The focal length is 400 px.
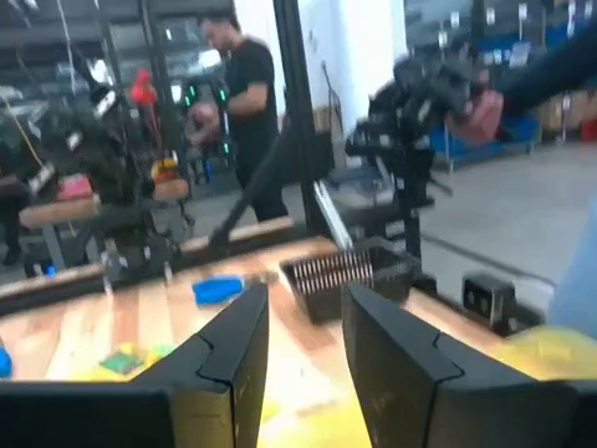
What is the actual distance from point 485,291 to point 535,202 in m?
3.47

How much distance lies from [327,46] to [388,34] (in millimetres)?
1178

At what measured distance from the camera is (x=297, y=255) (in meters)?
0.75

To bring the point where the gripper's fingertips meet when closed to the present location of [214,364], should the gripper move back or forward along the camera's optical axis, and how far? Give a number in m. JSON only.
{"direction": "back", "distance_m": 0.048}

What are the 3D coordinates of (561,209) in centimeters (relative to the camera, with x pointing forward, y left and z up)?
(313.8, -197.0, 10.7)

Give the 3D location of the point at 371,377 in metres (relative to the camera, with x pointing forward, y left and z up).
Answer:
(0.084, -0.015, -0.032)

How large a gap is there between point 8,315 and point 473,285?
2.374 feet

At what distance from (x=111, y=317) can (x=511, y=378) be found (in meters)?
0.63

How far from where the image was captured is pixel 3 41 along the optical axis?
3401 mm

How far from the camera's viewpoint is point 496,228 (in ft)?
9.71

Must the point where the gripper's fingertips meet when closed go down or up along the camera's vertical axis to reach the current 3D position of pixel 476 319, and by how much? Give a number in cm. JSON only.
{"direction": "down", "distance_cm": 8.4}

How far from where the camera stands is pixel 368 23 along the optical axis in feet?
13.68

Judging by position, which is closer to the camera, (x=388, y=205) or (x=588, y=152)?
(x=388, y=205)

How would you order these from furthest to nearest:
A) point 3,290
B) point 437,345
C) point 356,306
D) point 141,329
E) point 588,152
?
point 588,152, point 3,290, point 141,329, point 356,306, point 437,345

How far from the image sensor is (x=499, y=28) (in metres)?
4.84

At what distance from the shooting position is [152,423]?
34 mm

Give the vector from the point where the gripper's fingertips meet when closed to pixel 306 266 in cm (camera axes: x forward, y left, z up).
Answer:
(46.7, -0.7, -4.1)

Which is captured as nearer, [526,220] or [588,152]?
[526,220]

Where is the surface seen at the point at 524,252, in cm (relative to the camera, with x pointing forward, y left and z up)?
(252.1, -136.4, -17.1)

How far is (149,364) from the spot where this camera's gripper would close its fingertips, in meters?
0.40

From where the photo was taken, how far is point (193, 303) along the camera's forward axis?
2.000 feet

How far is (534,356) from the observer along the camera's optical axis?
0.31 meters

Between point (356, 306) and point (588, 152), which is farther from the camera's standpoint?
point (588, 152)

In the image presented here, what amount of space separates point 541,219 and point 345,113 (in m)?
2.70

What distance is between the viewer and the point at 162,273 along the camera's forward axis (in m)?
0.73

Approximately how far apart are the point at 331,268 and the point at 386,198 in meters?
0.40

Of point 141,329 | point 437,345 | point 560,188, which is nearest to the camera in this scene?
point 437,345
